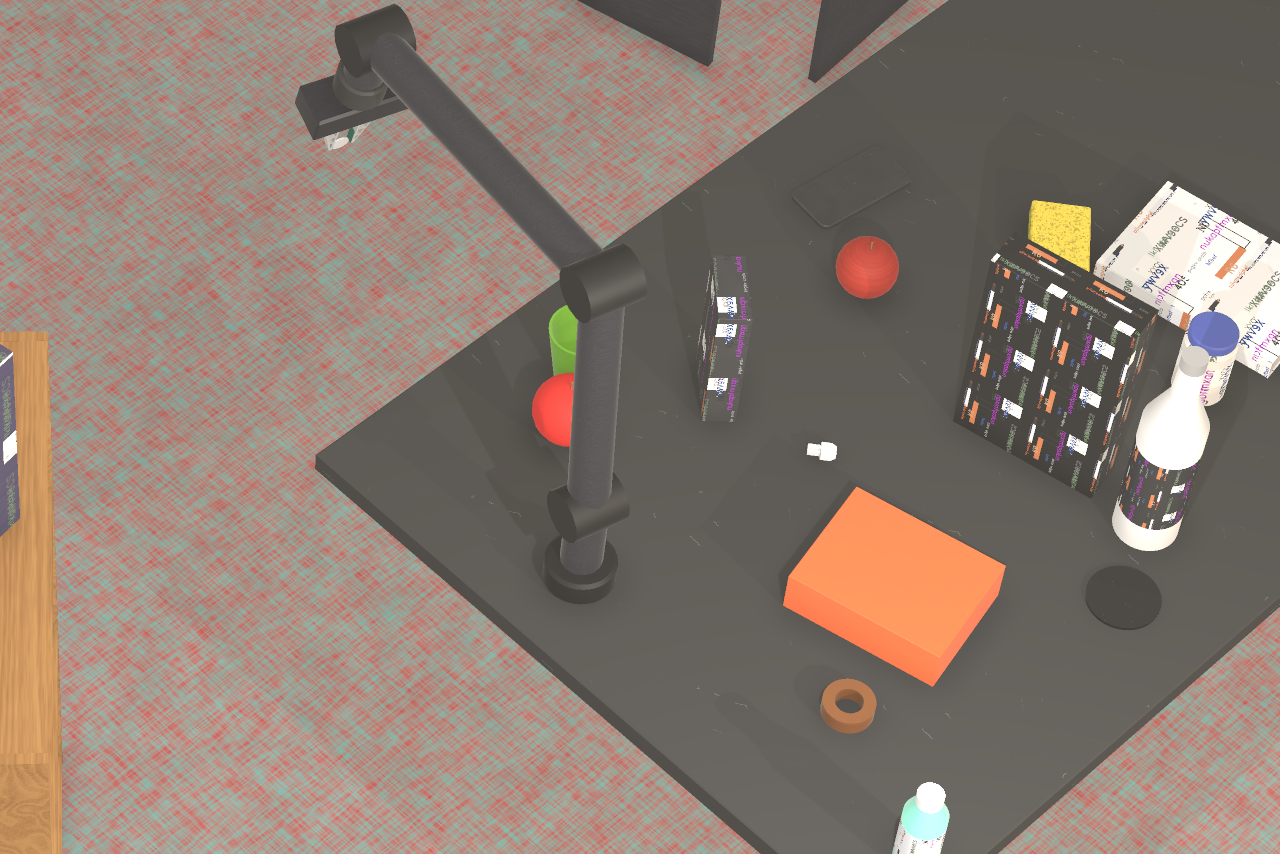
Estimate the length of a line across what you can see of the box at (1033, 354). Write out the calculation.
Actual span ≈ 19.5 cm
Opposite edges: (976, 323), (1130, 407)
Span in pixels = √((1130 - 976)² + (407 - 323)²) = 175 px
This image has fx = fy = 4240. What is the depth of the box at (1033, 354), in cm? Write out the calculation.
Distance from the camera = focal length × actual span / span in pixels = 4240 × 19.5 / 175 = 472.5 cm
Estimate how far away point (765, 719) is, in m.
4.594
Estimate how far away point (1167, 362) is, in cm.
495.8
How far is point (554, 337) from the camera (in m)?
4.827
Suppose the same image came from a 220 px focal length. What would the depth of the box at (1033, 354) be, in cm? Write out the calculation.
Distance from the camera = focal length × actual span / span in pixels = 220 × 19.5 / 175 = 24.5 cm
